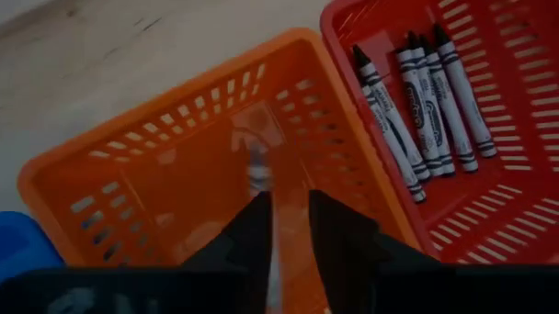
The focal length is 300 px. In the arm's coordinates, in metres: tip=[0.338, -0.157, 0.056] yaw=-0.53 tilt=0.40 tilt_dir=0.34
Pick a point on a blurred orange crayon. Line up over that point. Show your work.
Blurred orange crayon: pixel (261, 167)
Spot straight below the gripper: (257, 181)
Offset right in the picture ≈ 0.002 m
Offset up in the picture ≈ 0.008 m
Picture right, in the arm's axes = (cos(yaw), sin(yaw)) = (cos(-0.53), sin(-0.53)) = (0.863, -0.506)
Picture up, in the arm's axes = (-sin(yaw), cos(yaw)) = (0.506, 0.863)
Move = offset right * picture right + offset up * picture up = 0.002 * (0.863, -0.506) + 0.008 * (0.506, 0.863) = (0.006, 0.006) m
Target = tip + move = (0.338, -0.157) + (0.006, 0.006) = (0.344, -0.151) m
Length of the move = sqrt(0.006^2 + 0.006^2) = 0.008 m
Lined up before the move (within 0.02 m)? 0.008 < 0.02, so yes
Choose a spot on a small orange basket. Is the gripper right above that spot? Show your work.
Small orange basket: pixel (154, 177)
Spot straight below the gripper: (257, 181)
Offset right in the picture ≈ -0.054 m
Offset up in the picture ≈ 0.004 m
Picture right, in the arm's axes = (cos(yaw), sin(yaw)) = (cos(-0.53), sin(-0.53)) = (0.863, -0.506)
Picture up, in the arm's axes = (-sin(yaw), cos(yaw)) = (0.506, 0.863)
Move = offset right * picture right + offset up * picture up = -0.054 * (0.863, -0.506) + 0.004 * (0.506, 0.863) = (-0.045, 0.031) m
Target = tip + move = (0.338, -0.157) + (-0.045, 0.031) = (0.293, -0.126) m
Length of the move = sqrt((-0.045)^2 + 0.031^2) = 0.055 m
Lined up (within 0.02 m)? 0.055 >= 0.02, so no
